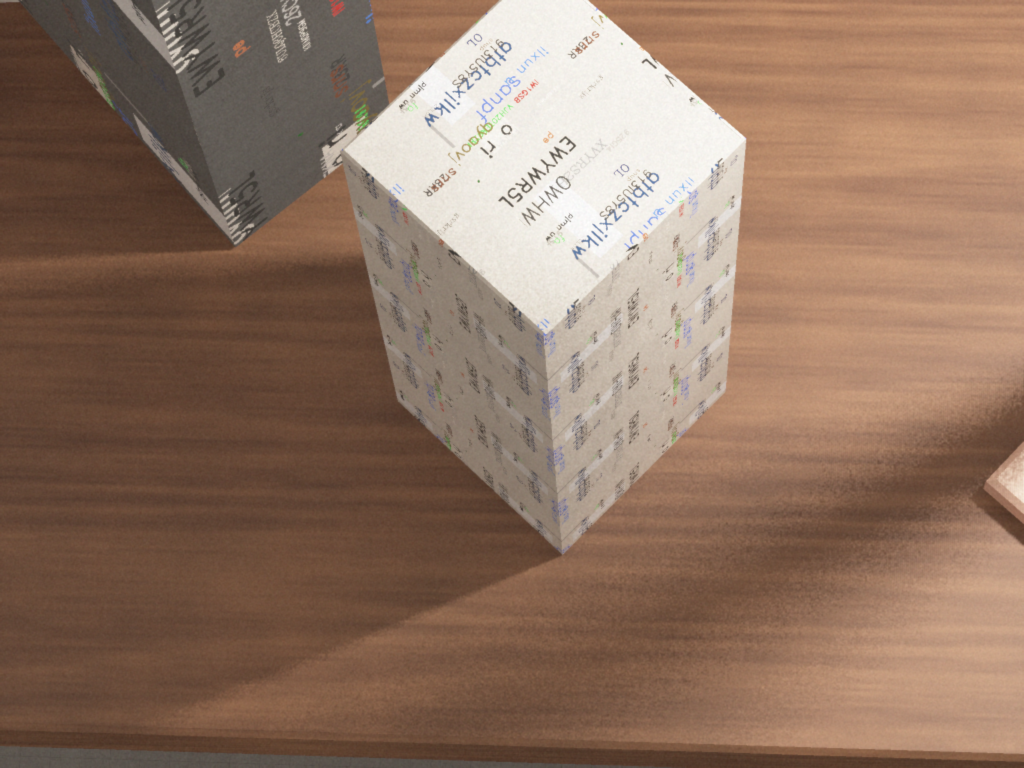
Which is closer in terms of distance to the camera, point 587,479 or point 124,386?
point 587,479

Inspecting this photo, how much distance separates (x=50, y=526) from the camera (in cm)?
99.2

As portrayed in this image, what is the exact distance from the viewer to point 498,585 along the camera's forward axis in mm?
981

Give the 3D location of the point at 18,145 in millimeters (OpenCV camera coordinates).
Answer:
(-158, -77, 1032)

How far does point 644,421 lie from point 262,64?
0.151m

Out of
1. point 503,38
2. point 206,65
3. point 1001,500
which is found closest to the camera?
point 503,38

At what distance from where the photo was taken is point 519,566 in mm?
982

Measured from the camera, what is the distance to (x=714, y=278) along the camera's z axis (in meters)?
0.881

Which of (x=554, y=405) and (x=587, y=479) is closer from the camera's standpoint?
(x=554, y=405)

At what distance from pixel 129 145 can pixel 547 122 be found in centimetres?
26.1

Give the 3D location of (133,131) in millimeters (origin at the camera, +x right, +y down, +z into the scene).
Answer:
(-121, -81, 1030)

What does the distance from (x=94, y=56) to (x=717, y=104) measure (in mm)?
198

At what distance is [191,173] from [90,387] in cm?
7.6

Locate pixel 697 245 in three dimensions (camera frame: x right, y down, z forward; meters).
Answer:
(0.049, -0.036, 0.841)

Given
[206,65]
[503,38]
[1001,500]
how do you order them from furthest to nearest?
[1001,500], [206,65], [503,38]

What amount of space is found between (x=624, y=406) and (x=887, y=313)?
0.434 ft

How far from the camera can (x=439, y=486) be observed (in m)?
0.991

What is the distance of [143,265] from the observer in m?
1.018

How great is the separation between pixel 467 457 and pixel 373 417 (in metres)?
0.036

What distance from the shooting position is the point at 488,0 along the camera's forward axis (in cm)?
104.2

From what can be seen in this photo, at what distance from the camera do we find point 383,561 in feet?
3.229

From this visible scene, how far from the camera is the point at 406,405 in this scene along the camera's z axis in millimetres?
994
